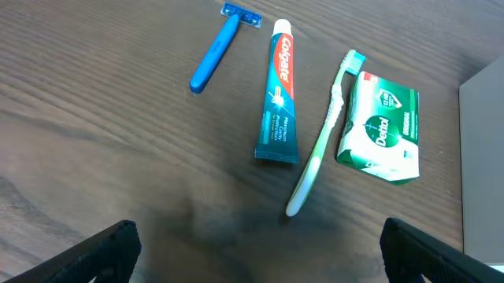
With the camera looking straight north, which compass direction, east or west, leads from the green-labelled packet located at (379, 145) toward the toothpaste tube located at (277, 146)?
West

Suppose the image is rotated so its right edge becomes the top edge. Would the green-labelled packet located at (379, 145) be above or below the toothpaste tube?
Above

